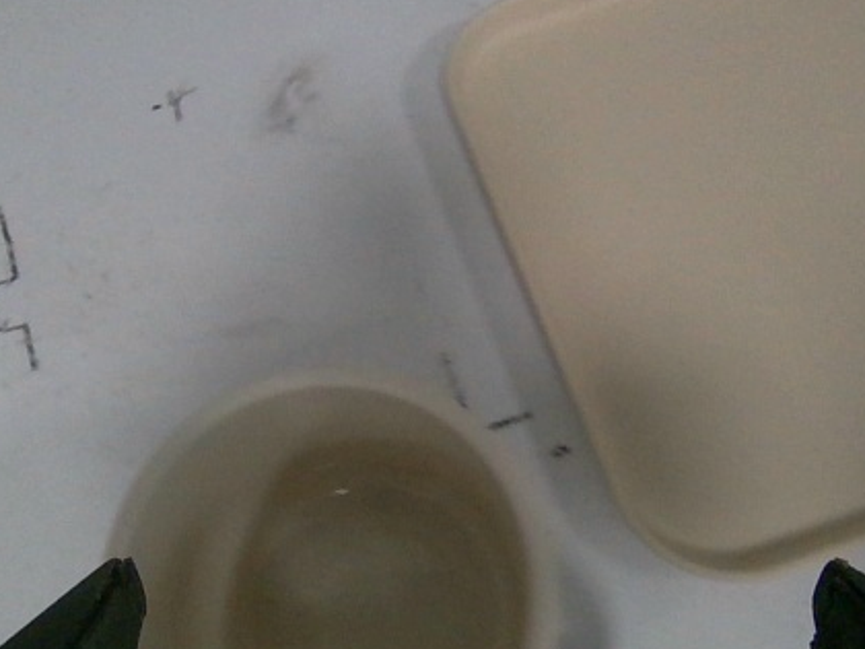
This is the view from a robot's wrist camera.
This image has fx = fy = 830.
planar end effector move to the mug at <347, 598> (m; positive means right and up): -0.020, -0.109
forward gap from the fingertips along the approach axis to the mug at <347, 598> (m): 0.107
